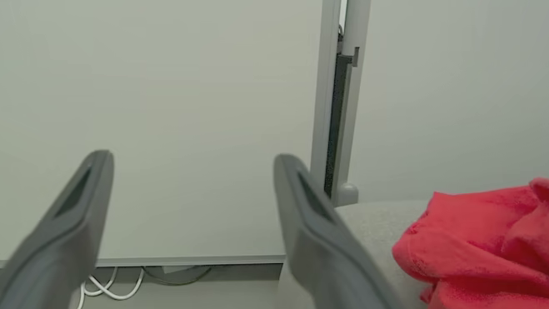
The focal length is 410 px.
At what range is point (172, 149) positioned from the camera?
0.74 metres

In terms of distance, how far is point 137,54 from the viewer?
0.66 m

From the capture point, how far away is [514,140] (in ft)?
2.76

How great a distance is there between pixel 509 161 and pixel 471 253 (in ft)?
2.10

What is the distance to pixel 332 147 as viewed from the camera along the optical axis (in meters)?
0.81

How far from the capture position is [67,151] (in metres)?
0.70

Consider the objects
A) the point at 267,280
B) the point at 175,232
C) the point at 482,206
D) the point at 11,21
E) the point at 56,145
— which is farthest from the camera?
the point at 267,280

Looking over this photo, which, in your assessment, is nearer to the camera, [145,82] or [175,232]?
[145,82]

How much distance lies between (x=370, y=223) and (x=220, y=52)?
375 mm

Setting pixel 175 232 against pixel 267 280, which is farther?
pixel 267 280

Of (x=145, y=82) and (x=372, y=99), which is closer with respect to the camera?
(x=145, y=82)

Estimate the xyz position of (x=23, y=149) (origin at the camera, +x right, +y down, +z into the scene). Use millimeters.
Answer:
(-463, -8, 686)

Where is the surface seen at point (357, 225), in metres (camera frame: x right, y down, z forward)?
(0.091, 0.080, 0.490)

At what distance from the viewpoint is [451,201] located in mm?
371

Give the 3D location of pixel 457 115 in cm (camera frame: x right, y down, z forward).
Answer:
(32.4, -7.1, 80.3)

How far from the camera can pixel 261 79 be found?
0.72m

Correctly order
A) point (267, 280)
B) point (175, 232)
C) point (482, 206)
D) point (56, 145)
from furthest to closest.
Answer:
point (267, 280)
point (175, 232)
point (56, 145)
point (482, 206)

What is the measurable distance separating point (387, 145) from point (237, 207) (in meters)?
0.30

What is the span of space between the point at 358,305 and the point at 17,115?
0.76 meters

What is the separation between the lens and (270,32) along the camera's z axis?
687mm

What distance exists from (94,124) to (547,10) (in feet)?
2.62

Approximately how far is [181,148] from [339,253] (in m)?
0.69

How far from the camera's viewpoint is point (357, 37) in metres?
0.72
